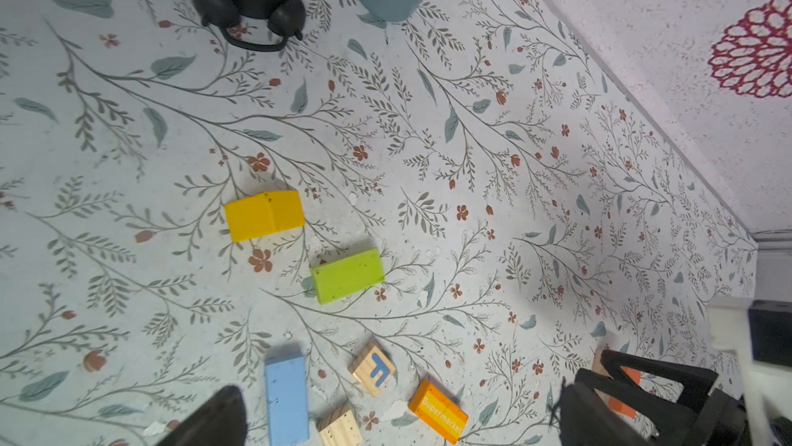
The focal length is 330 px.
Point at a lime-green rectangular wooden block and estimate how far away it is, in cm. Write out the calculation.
Location: (343, 277)
Opposite edges: (314, 287), (382, 265)
Apparent size = √((382 − 314)² + (287 − 265)²) = 71 px
True size ≈ 6.1 cm
Distance from the camera = focal length × true size / apparent size = 330 × 6.1 / 71 = 28.4 cm
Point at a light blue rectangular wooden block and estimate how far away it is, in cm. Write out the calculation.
Location: (285, 371)
Opposite edges: (268, 404), (306, 402)
Apparent size = √((306 − 268)² + (404 − 402)²) = 38 px
True size ≈ 2.8 cm
Distance from the camera = focal length × true size / apparent size = 330 × 2.8 / 38 = 24.3 cm
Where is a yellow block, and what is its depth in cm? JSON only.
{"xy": [259, 215], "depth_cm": 25.3}
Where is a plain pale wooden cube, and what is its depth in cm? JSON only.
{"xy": [341, 434], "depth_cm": 27.2}
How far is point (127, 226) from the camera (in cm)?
23.5
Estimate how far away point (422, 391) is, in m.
0.314
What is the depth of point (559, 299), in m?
0.421
